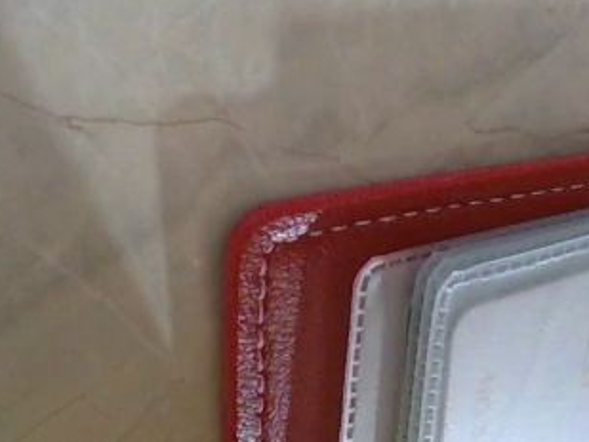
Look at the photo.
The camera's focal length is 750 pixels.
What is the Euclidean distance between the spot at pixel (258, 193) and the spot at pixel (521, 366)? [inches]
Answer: 1.6 inches
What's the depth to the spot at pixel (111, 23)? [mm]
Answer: 63 millimeters
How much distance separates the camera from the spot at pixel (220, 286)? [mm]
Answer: 78 millimeters
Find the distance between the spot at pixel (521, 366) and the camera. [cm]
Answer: 9.4 centimeters
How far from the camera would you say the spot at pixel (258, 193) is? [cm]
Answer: 7.6 centimeters
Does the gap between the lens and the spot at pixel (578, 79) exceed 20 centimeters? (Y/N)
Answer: N
